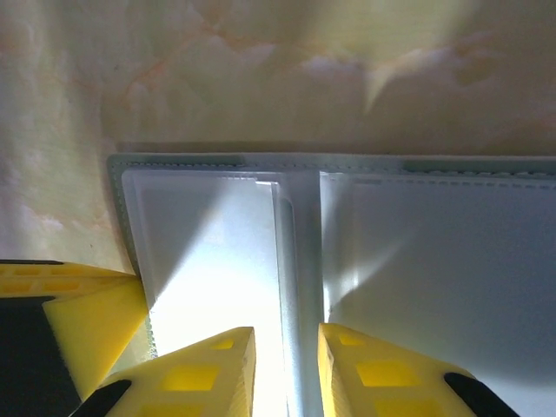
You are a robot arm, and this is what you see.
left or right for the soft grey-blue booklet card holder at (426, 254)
Right
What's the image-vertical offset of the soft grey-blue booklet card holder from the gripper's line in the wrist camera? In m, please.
0.030 metres up
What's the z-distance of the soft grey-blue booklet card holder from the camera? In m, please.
0.078 metres
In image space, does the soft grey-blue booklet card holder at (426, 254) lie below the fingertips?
No
